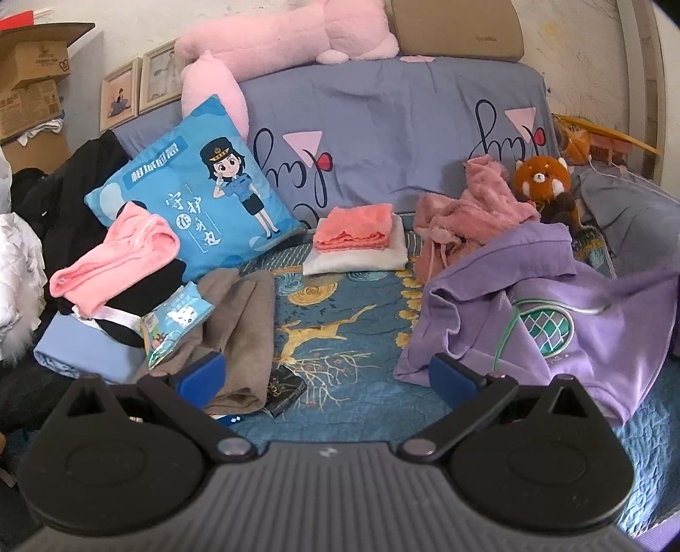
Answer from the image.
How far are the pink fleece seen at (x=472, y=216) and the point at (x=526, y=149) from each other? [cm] 38.8 cm
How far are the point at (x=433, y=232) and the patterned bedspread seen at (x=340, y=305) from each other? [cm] 22.2 cm
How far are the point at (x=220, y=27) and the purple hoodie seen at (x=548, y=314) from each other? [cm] 99.1 cm
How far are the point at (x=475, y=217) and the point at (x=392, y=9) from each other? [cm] 62.6 cm
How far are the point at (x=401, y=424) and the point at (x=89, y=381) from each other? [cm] 34.6 cm
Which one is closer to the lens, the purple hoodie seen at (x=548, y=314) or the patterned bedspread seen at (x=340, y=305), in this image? the purple hoodie
